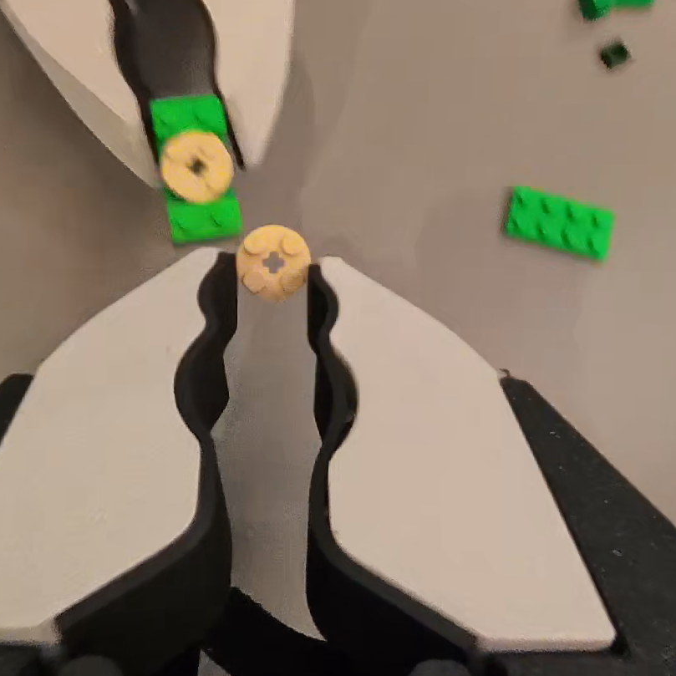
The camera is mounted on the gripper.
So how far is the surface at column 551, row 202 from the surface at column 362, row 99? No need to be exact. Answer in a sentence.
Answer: The distance of the surface at column 551, row 202 from the surface at column 362, row 99 is about 0.07 metres.
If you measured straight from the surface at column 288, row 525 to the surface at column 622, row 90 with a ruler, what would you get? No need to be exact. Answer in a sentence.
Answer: The real-world distance between the surface at column 288, row 525 and the surface at column 622, row 90 is approximately 0.18 metres.
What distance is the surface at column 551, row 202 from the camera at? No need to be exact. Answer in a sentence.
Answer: From the look of it, the surface at column 551, row 202 is 0.22 metres from the camera.
